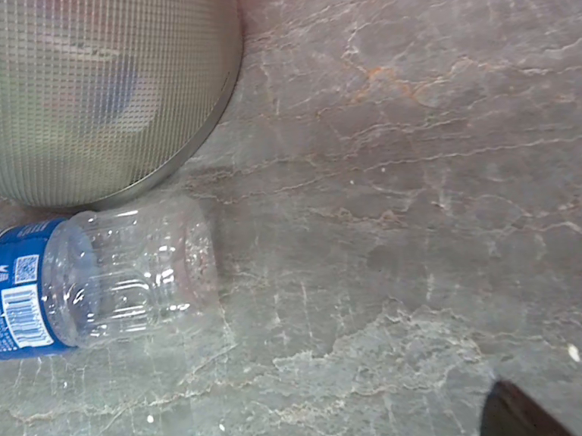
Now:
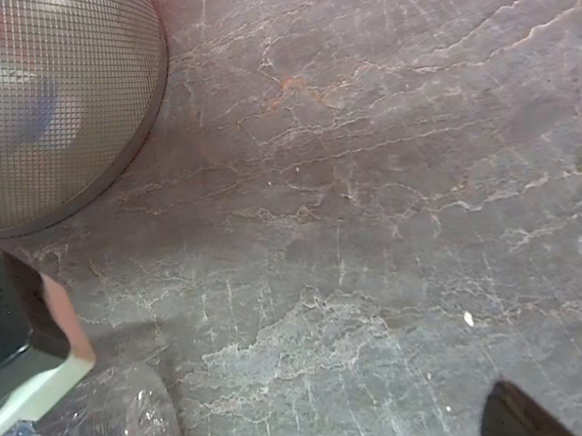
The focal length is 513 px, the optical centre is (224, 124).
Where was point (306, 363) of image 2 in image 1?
[387, 380]
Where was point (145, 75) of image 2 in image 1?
[222, 55]
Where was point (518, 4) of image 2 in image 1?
out of view
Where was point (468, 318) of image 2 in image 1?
[574, 352]
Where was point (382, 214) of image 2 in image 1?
[478, 228]
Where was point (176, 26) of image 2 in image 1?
[253, 3]
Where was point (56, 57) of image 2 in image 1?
[141, 35]
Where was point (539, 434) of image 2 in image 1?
on the gripper
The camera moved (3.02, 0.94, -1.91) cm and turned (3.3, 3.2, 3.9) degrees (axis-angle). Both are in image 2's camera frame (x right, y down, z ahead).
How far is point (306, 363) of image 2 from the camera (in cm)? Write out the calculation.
In image 1: (387, 380)
Lens distortion: small, but non-square pixels can throw off triangulation
Depth by eye: about 26.0 cm
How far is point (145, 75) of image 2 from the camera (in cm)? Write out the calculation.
In image 1: (222, 55)
Lens distortion: small
Without the rotation = (222, 55) rotated by (-3.3, -3.2, -3.9) degrees = (190, 86)
Disparity in x = 190 - 145 = 45 px
Pixels from centre = 190 - 224 = -34 px
Depth = (focal length * move right - pixels from centre * move ahead) / disparity = (513 * 3.02 - (-34) * (-1.91)) / 45 = (1549.26 - 64.94) / 45 = 1484.32 / 45 = 33.0 cm
